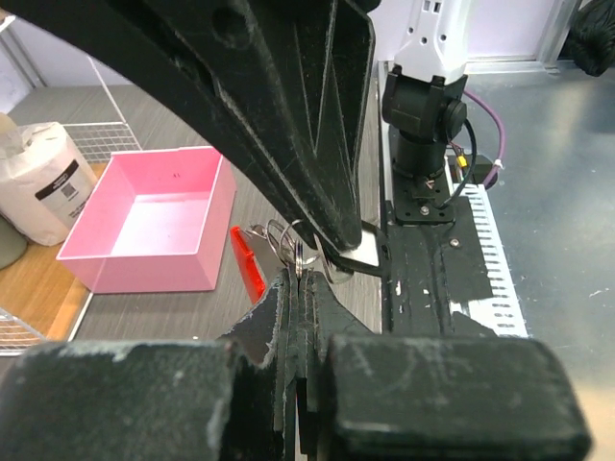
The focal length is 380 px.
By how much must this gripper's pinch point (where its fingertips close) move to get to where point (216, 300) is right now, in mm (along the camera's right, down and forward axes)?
(-98, 56, 266)

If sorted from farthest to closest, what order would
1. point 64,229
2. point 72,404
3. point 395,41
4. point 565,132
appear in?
1. point 395,41
2. point 565,132
3. point 64,229
4. point 72,404

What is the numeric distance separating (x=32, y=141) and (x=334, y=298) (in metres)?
0.463

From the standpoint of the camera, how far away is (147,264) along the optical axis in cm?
38.1

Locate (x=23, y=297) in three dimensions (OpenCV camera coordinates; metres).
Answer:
(-0.325, 0.074, 0.425)

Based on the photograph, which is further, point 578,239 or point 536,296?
point 578,239

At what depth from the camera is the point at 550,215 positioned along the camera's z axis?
449 mm

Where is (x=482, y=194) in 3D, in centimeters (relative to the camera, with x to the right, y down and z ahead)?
(22.3, -4.9, 48.1)

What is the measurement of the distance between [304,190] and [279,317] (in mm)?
40

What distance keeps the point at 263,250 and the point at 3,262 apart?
43.9cm

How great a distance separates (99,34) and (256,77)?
38 millimetres

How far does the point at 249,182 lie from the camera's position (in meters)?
0.532

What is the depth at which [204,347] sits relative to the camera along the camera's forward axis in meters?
0.035

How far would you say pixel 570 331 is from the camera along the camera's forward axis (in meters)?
0.358

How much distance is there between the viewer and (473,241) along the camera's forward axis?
1.420ft

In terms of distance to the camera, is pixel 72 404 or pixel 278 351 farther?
pixel 278 351

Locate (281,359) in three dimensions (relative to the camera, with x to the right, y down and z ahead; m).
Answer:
(-0.005, 0.024, 0.071)

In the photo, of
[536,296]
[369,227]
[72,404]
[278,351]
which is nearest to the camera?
[72,404]

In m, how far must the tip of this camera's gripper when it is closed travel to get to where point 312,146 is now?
0.057

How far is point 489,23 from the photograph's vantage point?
0.646m

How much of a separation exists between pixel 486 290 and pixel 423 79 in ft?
0.748

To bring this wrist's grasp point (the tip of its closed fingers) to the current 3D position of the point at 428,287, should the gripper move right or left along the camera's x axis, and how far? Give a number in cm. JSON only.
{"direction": "right", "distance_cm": 13.1}

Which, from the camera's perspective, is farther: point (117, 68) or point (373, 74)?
point (373, 74)

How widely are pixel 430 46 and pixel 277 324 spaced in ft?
1.182

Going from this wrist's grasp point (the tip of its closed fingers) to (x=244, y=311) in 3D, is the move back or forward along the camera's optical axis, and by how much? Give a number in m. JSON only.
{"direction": "forward", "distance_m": 0.254}

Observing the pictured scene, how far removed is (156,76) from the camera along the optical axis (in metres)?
0.098

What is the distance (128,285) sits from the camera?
0.416 meters
